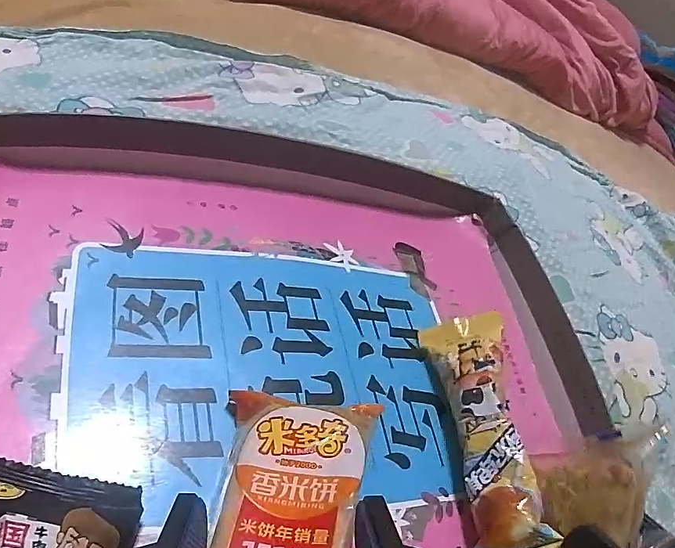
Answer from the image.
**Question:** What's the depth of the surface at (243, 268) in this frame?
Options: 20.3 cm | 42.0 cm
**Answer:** 20.3 cm

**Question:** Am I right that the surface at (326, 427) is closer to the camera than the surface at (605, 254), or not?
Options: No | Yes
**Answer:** Yes

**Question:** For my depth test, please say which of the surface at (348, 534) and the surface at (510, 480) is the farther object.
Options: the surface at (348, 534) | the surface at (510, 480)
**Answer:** the surface at (510, 480)

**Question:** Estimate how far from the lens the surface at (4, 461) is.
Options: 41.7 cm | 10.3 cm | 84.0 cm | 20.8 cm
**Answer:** 10.3 cm

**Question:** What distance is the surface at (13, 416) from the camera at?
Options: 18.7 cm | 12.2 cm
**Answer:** 12.2 cm

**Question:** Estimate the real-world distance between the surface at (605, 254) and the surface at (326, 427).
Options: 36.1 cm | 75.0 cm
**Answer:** 36.1 cm

